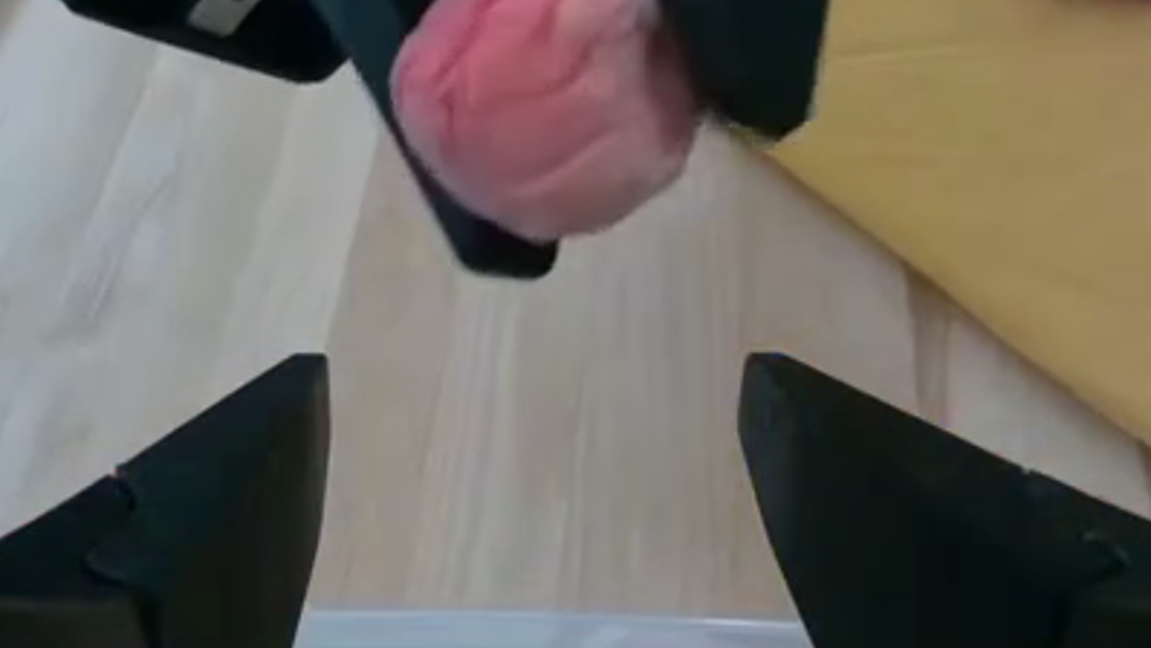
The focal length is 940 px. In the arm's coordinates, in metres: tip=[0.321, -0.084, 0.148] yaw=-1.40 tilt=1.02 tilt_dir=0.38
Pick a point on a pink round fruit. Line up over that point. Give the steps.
Pink round fruit: at (545, 114)
Going straight down, the gripper lands at: (681, 624)
Error right in the picture: about 0.012 m (as if seen from straight overhead; perspective puts the point's pixel left of the landing spot)
Error up in the picture: about 0.005 m
Picture right, in the arm's axes = (cos(yaw), sin(yaw)) = (cos(-1.40), sin(-1.40)) = (0.170, -0.985)
Picture up, in the arm's axes = (-sin(yaw), cos(yaw)) = (0.985, 0.170)
Move = error right * picture right + error up * picture up = 0.012 * (0.170, -0.985) + 0.005 * (0.985, 0.170) = (0.007, -0.011) m
New position = tip + move = (0.321, -0.084) + (0.007, -0.011) = (0.328, -0.095) m
Length of the move = sqrt(0.007^2 + (-0.011)^2) = 0.013 m
Already lined up (within 0.02 m)? 0.013 < 0.02, so yes
